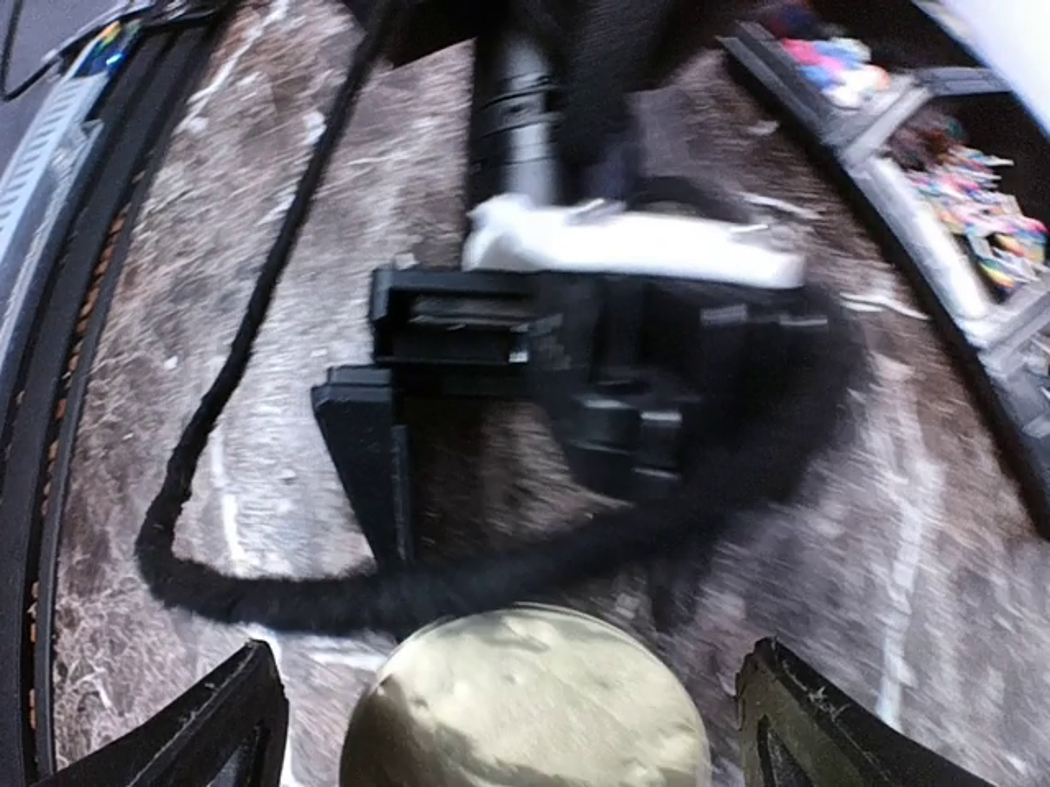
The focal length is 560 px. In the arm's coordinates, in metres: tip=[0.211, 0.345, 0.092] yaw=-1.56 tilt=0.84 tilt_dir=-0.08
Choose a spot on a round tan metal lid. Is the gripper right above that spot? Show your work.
Round tan metal lid: pixel (522, 696)
Spot straight below the gripper: (504, 670)
Error right in the picture ≈ 0.004 m
Error up in the picture ≈ -0.006 m
Picture right, in the arm's axes = (cos(yaw), sin(yaw)) = (cos(-1.56), sin(-1.56)) = (0.011, -1.000)
Picture up, in the arm's axes = (-sin(yaw), cos(yaw)) = (1.000, 0.011)
Move = error right × picture right + error up × picture up = 0.004 × (0.011, -1.000) + (-0.006) × (1.000, 0.011) = (-0.006, -0.004) m
Goal = tip + move = (0.211, 0.345) + (-0.006, -0.004) = (0.205, 0.341) m
Distance to move = √((-0.006)² + (-0.004)²) = 0.007 m
Lined up (within 0.02 m)? 0.007 < 0.02, so yes
